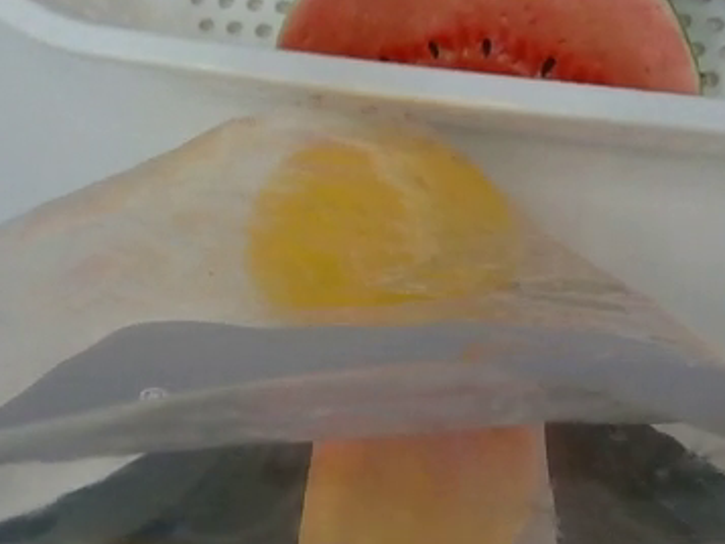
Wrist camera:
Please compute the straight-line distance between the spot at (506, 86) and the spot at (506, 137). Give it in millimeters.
The distance is about 82mm.

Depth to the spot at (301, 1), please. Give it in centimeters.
27.6cm, roughly.

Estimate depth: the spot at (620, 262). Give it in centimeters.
Looks like 26.7cm.

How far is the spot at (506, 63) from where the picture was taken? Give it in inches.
Depth: 10.5in.

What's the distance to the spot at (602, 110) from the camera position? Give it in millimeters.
Around 194mm.

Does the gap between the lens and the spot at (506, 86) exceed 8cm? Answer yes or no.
yes

